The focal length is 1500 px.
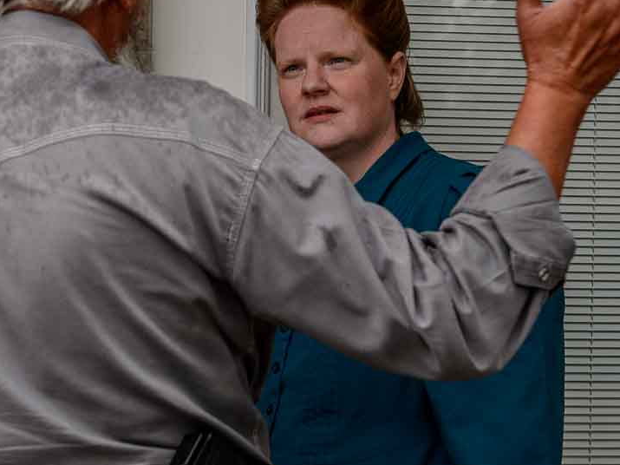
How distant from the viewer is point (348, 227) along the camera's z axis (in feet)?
4.57

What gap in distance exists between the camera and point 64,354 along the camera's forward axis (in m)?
1.40

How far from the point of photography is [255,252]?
1402 millimetres

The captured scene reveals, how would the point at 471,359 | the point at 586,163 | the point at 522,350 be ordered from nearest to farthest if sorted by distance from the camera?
the point at 471,359
the point at 522,350
the point at 586,163

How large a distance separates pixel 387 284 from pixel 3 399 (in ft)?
1.24

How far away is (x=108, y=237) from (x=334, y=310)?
22cm

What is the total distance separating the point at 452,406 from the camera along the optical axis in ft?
6.48

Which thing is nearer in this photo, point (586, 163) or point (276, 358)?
point (276, 358)

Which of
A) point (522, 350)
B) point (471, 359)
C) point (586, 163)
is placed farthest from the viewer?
point (586, 163)

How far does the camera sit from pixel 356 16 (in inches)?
87.4

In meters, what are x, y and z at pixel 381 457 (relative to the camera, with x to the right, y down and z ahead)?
(0.10, 0.31, 2.04)

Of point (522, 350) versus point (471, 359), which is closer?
point (471, 359)

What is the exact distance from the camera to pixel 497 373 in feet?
6.52

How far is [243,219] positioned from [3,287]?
230 mm

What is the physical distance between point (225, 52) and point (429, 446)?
2.92ft

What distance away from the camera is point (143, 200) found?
1.38m

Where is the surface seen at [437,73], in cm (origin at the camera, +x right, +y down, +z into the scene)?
(23, -28, 265)

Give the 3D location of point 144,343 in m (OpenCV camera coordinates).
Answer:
(-0.16, 0.10, 1.42)

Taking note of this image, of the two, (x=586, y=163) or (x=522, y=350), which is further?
(x=586, y=163)

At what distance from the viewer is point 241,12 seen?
2.62 metres

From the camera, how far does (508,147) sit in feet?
4.75

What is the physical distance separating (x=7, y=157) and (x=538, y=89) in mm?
510
